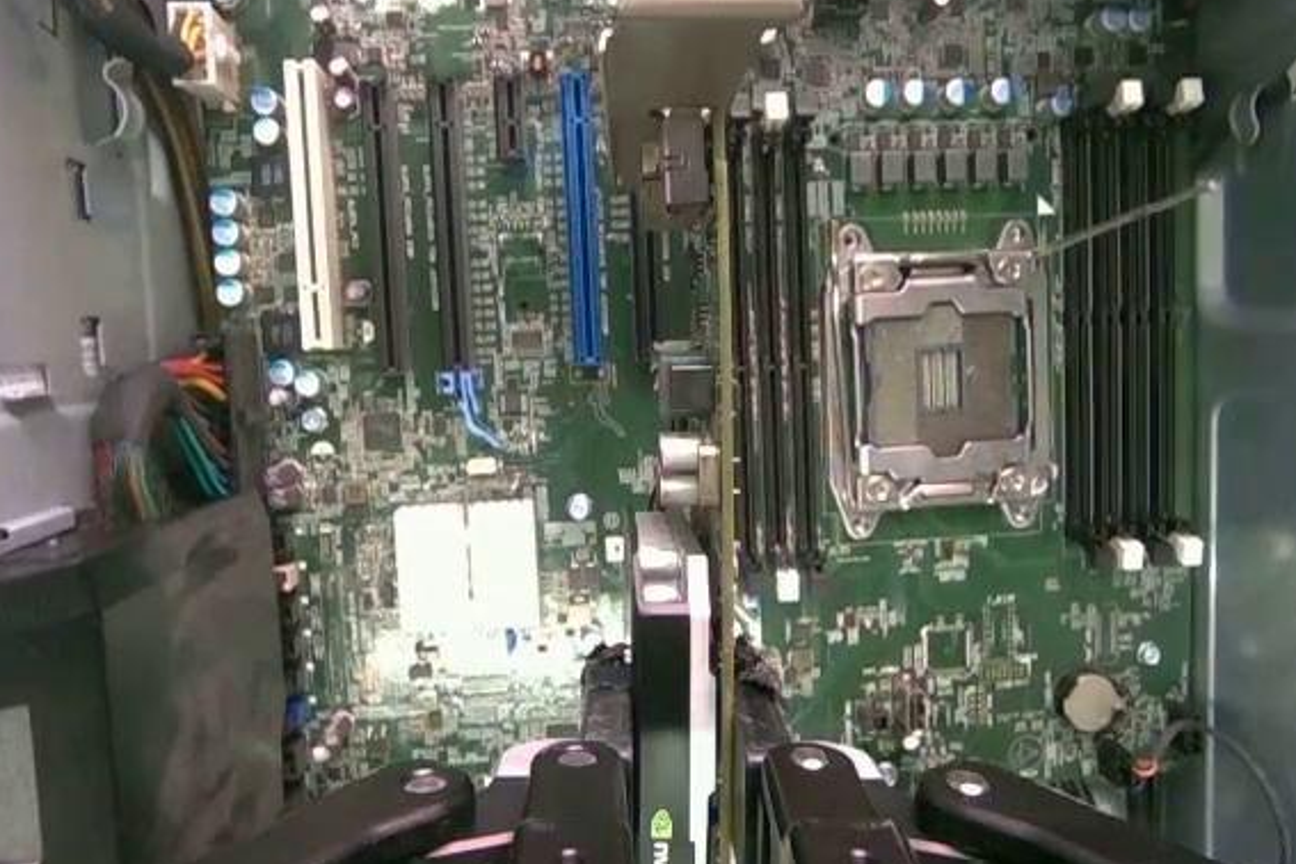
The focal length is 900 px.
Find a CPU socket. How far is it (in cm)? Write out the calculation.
Position in the image: (938, 412)
Edge pixels: (930, 253), (943, 506)
Size in the image = sqrt((943 - 930)^2 + (506 - 253)^2) = 253 px
Real size ≈ 8.3 cm
Depth = focal length * real size / size in the image = 900 * 8.3 / 253 = 29.5 cm
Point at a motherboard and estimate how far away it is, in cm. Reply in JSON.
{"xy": [968, 549], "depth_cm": 30.4}
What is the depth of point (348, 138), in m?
0.279
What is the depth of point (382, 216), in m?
0.280
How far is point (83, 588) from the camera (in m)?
0.170
